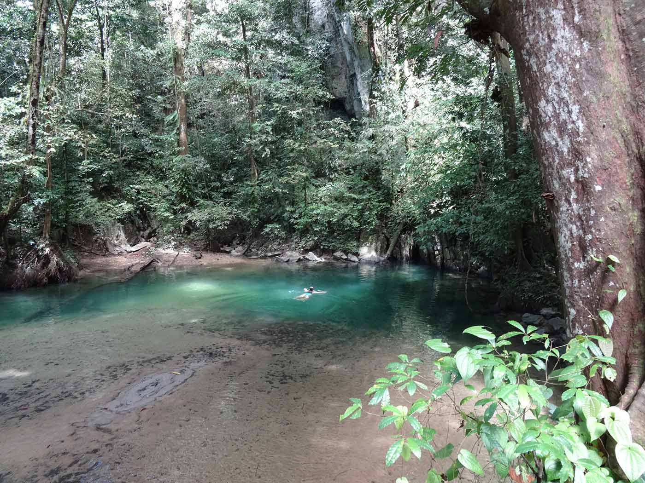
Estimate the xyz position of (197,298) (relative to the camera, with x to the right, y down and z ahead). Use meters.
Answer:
(-3.18, 1.45, 9.09)

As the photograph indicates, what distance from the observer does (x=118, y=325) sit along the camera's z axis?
22.5 ft

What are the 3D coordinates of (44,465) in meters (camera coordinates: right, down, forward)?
(-2.33, 1.88, 2.99)

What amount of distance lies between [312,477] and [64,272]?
1074 centimetres

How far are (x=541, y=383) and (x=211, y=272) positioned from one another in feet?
35.4

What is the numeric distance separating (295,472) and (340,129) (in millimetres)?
15784

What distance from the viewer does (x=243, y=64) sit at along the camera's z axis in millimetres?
16219

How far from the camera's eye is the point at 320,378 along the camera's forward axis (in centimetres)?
469

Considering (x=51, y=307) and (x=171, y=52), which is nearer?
(x=51, y=307)

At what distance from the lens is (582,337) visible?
1505 mm

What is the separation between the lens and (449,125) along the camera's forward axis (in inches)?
357

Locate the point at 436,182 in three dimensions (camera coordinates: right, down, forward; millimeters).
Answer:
(2776, -1441, 8688)

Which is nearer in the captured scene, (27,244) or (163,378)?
(163,378)

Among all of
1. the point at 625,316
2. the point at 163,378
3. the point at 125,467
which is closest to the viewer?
the point at 625,316

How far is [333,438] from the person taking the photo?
11.1ft

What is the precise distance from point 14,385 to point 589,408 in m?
5.84

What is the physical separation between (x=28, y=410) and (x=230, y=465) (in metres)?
2.53

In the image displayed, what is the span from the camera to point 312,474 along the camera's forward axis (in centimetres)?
292

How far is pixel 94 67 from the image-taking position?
13.5m

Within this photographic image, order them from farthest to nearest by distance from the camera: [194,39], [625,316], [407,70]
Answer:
[194,39], [407,70], [625,316]

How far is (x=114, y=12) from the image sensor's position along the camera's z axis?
53.4 ft

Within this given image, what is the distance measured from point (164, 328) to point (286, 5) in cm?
1690

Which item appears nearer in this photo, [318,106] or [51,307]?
[51,307]
